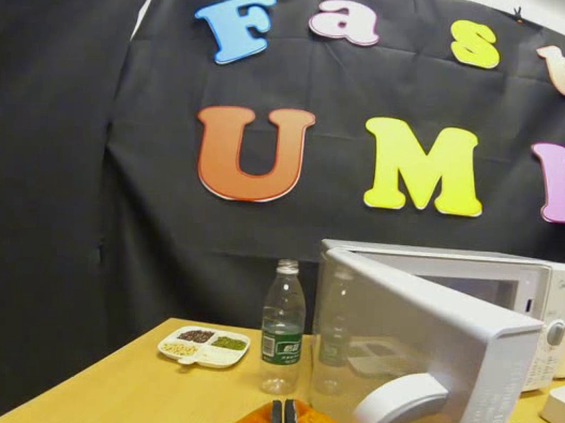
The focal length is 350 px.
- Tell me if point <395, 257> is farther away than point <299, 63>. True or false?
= false
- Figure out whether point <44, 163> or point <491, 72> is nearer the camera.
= point <44, 163>
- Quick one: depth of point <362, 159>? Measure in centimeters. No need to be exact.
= 89
